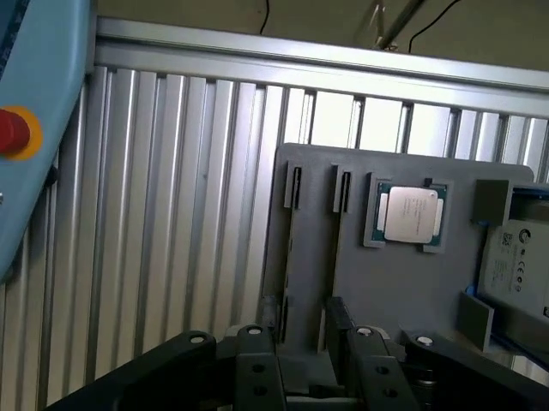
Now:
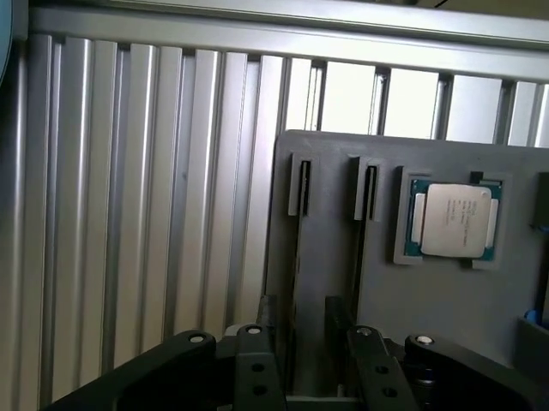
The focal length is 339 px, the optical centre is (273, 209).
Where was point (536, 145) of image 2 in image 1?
[476, 158]
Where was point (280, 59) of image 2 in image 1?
[281, 88]
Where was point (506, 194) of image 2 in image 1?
[449, 195]
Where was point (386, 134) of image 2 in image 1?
[361, 147]
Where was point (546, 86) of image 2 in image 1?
[484, 114]
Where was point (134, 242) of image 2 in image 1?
[165, 227]
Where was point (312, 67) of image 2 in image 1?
[305, 94]
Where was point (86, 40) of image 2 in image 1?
[133, 71]
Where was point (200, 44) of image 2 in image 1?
[220, 76]
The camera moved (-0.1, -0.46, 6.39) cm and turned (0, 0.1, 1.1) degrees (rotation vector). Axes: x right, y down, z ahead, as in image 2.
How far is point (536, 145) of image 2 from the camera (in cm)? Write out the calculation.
In image 1: (476, 158)
Lens distortion: small
Corrected for the turn = (476, 158) rotated by (0, -0.1, -1.1) degrees = (474, 154)
Parallax in x = 474 - 536 = -62 px
Pixels from centre = 474 - 273 = 201 px
Depth = (focal length * move right - pixels from centre * move ahead) / parallax = (339 * (-0.1) - 201 * 6.39) / (-62) = (-33.9 - 1284.39) / (-62) = -1318.29 / (-62) = 21.3 cm
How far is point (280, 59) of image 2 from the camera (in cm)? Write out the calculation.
In image 1: (281, 88)
Lens distortion: small
Corrected for the turn = (281, 88) rotated by (0, -0.1, -1.1) degrees = (278, 88)
Parallax in y = 88 - 59 = 29 px
Pixels from centre = 88 - 209 = -121 px
Depth = (focal length * move down - pixels from centre * move ahead) / parallax = (339 * (-0.46) - (-121) * 6.39) / 29 = (-155.94 - (-773.19)) / 29 = 617.25 / 29 = 21.3 cm
